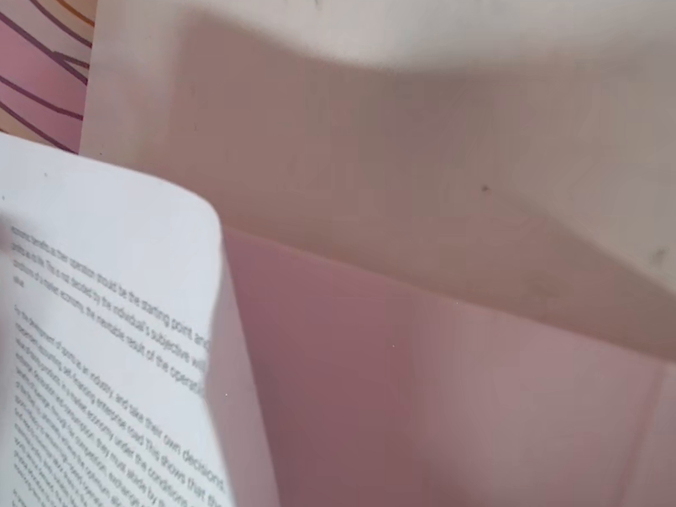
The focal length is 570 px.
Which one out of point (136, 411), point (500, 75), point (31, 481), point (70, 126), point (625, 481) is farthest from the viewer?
point (70, 126)

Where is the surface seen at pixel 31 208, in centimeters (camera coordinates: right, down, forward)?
(-10.4, -1.4, 18.3)

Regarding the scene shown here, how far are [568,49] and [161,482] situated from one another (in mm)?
115

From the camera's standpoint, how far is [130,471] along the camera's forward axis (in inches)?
5.33

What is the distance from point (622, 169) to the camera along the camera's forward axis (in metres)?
0.079

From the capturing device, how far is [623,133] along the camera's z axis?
0.080 m

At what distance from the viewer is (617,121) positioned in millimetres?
81

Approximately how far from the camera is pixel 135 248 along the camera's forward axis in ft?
0.449

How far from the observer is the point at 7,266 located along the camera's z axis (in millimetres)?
200

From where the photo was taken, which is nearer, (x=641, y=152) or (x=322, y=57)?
(x=641, y=152)

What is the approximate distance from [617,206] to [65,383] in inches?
6.11

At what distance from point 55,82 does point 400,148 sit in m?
0.440

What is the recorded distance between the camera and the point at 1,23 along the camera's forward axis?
43.4 centimetres

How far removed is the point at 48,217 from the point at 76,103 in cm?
34.5

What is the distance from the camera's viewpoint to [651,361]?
0.073 m

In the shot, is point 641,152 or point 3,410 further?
point 3,410

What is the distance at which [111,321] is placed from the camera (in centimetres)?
14.4

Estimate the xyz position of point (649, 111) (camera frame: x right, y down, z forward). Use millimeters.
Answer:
(38, -16, 78)

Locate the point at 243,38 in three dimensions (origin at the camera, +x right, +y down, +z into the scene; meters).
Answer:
(-0.031, -0.061, 0.184)

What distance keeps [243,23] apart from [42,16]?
0.348 meters

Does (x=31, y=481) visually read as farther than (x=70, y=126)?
No

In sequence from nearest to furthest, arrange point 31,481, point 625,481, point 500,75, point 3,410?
1. point 625,481
2. point 500,75
3. point 31,481
4. point 3,410
